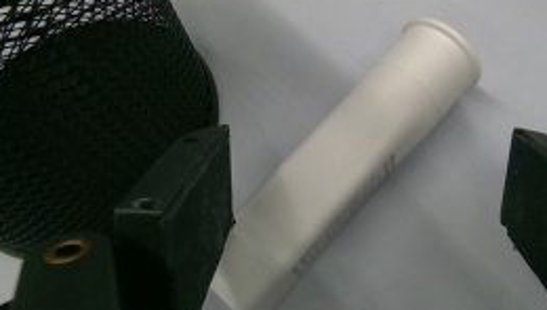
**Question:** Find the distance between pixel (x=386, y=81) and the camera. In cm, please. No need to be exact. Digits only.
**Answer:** 12

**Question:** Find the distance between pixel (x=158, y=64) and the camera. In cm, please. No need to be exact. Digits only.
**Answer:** 11

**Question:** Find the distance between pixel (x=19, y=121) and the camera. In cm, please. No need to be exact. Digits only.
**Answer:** 9

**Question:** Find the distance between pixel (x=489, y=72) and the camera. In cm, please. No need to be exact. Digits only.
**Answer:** 14

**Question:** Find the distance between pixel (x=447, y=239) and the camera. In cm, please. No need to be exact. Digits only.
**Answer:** 12

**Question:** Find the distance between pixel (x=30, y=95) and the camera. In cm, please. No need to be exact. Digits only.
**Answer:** 8

